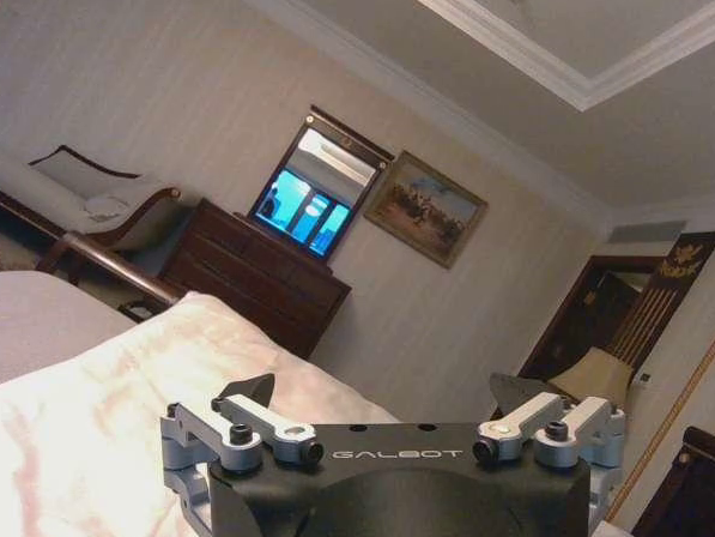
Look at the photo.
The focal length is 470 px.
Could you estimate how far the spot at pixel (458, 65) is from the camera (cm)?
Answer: 310.8 cm.
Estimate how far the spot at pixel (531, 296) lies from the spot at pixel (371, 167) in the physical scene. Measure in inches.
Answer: 64.9 in.
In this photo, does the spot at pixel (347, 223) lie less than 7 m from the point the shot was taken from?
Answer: Yes.
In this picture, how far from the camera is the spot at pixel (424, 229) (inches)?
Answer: 146.7 in.
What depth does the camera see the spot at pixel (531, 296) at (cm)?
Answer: 381.8 cm.
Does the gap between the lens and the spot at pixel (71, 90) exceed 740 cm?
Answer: No.
